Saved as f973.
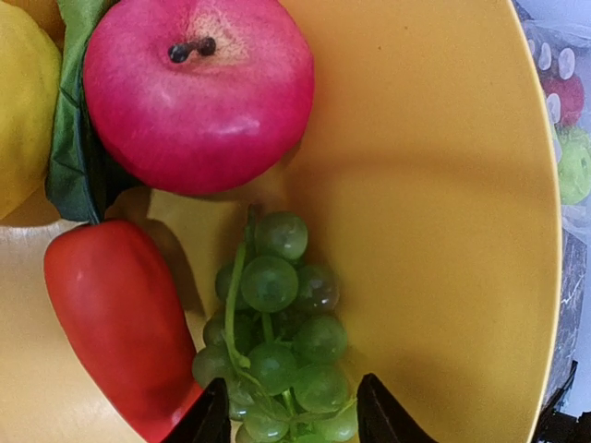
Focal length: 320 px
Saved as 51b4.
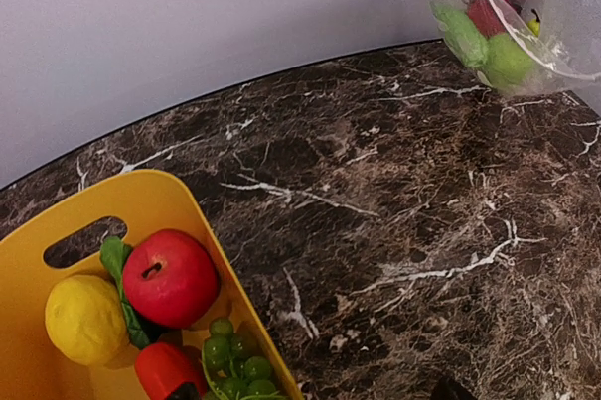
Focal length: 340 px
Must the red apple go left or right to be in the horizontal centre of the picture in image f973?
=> Right
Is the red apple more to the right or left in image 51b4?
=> Left
